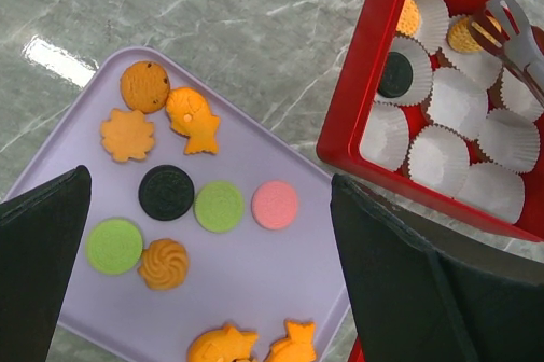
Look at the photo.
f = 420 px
### Swinging the camera to the left, is the orange cookie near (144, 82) lost from view later or earlier than the middle of the current shot?
later

### If the orange cookie and the pink disc near (274, 203) were packed in a box in reverse order from how the photo shows them, which side would the pink disc near (274, 203) be on, right or left?
left

### If you read the image row by row starting at the top edge, which of the orange cookie or the pink disc near (274, 203) comes up first?
the orange cookie

### Imagine arms parked at each side of the frame. Which arm, left or right, would need to stretch less to reach the orange swirl?
left

### Working right-to-left across the frame, which of the pink disc near (274, 203) and the black disc near (166, 190) gets handled last, the black disc near (166, 190) or the pink disc near (274, 203)?
the black disc

### Should someone behind the camera, looking the same way, grab the orange swirl with their left or right hand if they want to reach across their body?
right

